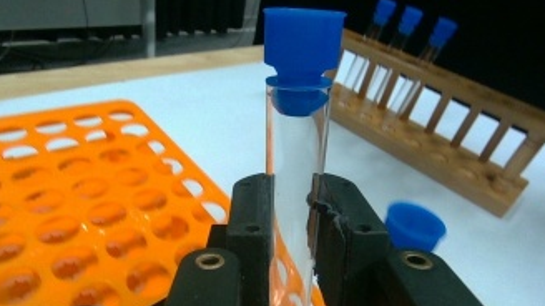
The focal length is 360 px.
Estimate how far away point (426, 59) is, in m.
0.342
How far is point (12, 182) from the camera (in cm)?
18.3
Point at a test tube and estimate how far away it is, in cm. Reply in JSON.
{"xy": [303, 30], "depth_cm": 6.0}
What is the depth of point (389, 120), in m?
0.396
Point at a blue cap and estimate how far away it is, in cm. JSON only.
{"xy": [444, 30], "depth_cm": 31.4}
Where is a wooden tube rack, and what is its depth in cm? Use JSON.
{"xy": [489, 182], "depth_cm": 33.3}
